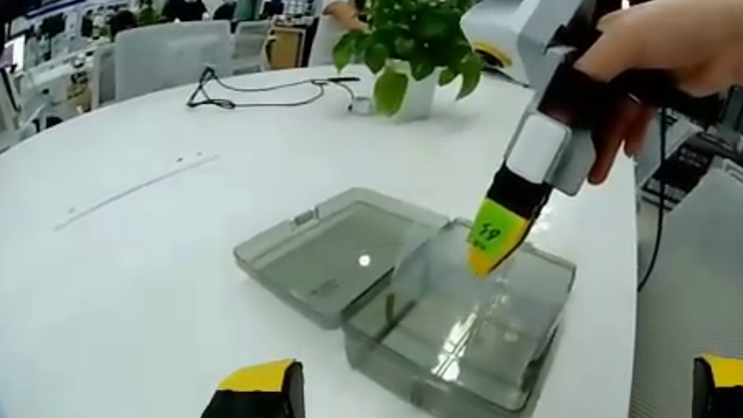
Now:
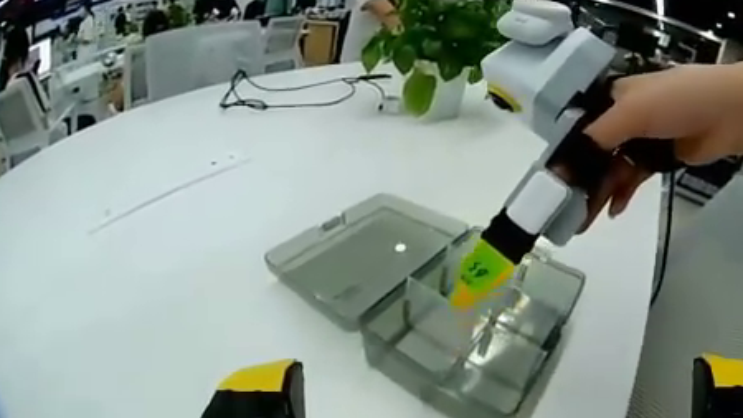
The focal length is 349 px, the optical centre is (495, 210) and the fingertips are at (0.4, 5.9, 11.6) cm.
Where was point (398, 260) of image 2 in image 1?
[377, 254]
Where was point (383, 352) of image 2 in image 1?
[367, 350]
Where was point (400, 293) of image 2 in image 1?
[381, 288]
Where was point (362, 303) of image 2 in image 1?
[341, 298]
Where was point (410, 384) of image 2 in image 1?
[397, 384]
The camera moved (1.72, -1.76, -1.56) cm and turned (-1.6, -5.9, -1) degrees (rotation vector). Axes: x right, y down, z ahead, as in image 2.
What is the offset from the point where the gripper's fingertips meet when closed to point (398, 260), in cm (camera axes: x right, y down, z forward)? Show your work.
Match in image 1: (377, 254)
Lens distortion: small
Corrected for the turn = (377, 254) rotated by (1.6, 5.9, 1) degrees = (415, 241)
Disparity in y = 241 − 260 = -19 px
Pixels from centre = 241 − 210 = 31 px
Depth = (focal length × move down − pixels from centre × move ahead) ÷ disparity = (349 × (-1.76) − 31 × (-1.56)) ÷ (-19) = (-614.24 − (-48.36)) ÷ (-19) = -565.88 ÷ (-19) = 29.8 cm
Right of the camera ≈ -8.5 cm
Down from the camera ≈ 4.4 cm
Offset = (right, down, depth) − fingertips = (-8.5, 4.4, 29.8) − (0.4, 5.9, 11.6) = (-8.9, -1.5, 18.2) cm
Is that point where the fingertips would close? no
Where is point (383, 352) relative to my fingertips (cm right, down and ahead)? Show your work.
Match in image 1: (367, 350)
Lens distortion: noticeable, but triangulation still works here
Corrected for the turn = (367, 350) rotated by (1.6, 5.9, 1) degrees = (405, 333)
Disparity in x = 405 − 383 = 22 px
Pixels from centre = 405 − 495 = -90 px
Depth = (focal length × move right − pixels from centre × move ahead) ÷ disparity = (349 × 1.72 − (-90) × (-1.56)) ÷ 22 = (600.28 − 140.4) ÷ 22 = 459.88 ÷ 22 = 20.9 cm
Right of the camera ≈ -7.4 cm
Down from the camera ≈ 9.4 cm
Offset = (right, down, depth) − fingertips = (-7.4, 9.4, 20.9) − (0.4, 5.9, 11.6) = (-7.8, 3.5, 9.3) cm
Is that point where the fingertips would close? no
